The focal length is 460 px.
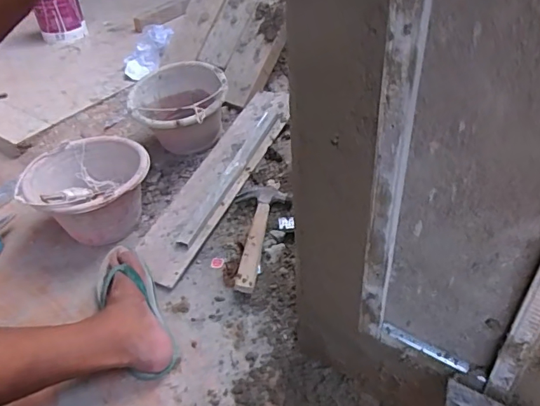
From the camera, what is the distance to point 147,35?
5.338 ft

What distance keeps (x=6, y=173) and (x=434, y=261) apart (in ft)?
3.828

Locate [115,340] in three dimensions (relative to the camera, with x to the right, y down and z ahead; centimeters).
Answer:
(-24.0, 21.2, 70.9)

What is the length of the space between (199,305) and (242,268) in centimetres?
10.8

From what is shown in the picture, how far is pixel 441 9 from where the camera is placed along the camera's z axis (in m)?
0.366

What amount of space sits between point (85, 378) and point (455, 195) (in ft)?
2.176

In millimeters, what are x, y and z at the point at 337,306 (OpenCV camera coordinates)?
(96, 146, 646)

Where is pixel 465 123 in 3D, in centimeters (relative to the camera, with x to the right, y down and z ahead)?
(17.4, -7.1, 40.7)

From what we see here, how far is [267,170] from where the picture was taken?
1056 mm

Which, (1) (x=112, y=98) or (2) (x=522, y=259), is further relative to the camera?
(1) (x=112, y=98)

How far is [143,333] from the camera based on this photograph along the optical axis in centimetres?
73.5

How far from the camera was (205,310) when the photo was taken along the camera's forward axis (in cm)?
86.5

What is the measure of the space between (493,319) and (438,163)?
0.202 meters

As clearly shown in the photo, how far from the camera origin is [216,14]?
1.350 metres

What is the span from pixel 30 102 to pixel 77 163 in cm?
59.6

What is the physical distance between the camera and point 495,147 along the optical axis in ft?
1.329

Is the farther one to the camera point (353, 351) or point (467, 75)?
point (353, 351)

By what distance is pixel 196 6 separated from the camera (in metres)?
1.405

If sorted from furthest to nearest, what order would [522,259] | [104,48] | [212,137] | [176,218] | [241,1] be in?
[104,48]
[241,1]
[212,137]
[176,218]
[522,259]

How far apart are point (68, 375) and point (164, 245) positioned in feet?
1.108

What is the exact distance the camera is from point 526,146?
1.275 feet

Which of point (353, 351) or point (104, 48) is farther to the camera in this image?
point (104, 48)

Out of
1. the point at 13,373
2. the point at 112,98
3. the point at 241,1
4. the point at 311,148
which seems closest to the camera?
the point at 311,148
